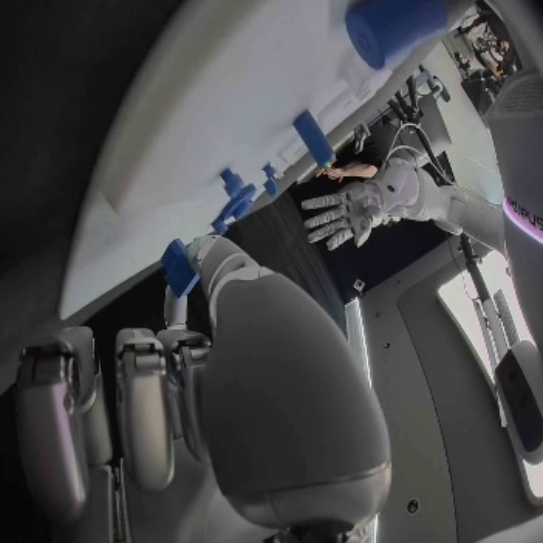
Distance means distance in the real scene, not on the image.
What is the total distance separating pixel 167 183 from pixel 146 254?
11.6cm

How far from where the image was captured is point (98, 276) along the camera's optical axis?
0.12 m

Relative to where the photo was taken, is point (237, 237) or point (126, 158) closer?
point (126, 158)

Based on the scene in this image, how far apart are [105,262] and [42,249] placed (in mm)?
57

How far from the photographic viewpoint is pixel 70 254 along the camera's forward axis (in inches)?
3.12

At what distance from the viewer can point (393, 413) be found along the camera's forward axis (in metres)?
1.59

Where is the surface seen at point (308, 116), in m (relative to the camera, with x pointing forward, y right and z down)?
(0.146, 0.031, -0.094)

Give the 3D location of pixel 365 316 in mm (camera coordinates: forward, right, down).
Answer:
(2882, 1386, 479)

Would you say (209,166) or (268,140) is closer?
(209,166)

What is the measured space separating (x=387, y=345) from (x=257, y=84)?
2700 mm

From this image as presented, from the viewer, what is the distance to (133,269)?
173 mm

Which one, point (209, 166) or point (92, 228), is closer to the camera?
point (92, 228)

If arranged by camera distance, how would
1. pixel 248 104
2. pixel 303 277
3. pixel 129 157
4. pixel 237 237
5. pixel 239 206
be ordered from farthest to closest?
pixel 303 277
pixel 237 237
pixel 239 206
pixel 248 104
pixel 129 157

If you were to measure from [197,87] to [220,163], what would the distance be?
0.210ft

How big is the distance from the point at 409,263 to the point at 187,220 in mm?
3687

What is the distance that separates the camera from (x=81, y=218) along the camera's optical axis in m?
0.07

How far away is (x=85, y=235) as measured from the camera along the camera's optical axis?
0.08 metres

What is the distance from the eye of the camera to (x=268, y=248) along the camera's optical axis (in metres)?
1.56

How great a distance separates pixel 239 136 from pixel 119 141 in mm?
64

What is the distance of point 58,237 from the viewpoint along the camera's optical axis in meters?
0.07

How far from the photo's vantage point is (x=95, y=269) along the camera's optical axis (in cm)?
10.9

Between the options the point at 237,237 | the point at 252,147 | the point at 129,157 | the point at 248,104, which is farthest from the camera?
the point at 237,237

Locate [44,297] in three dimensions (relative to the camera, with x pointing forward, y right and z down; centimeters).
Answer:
(7.7, -13.9, 0.7)
